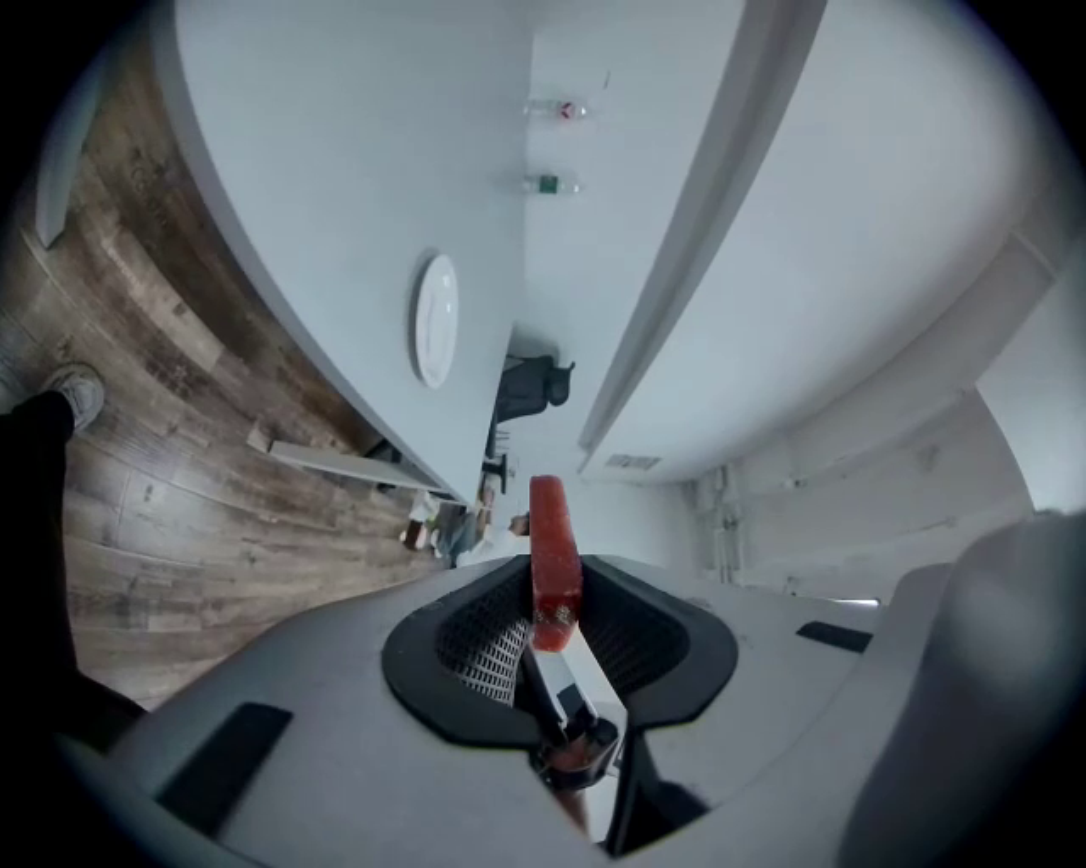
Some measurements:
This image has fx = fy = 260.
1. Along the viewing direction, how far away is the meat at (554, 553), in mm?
The meat at (554, 553) sits about 99 mm away.
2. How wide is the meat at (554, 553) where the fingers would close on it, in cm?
About 2 cm.
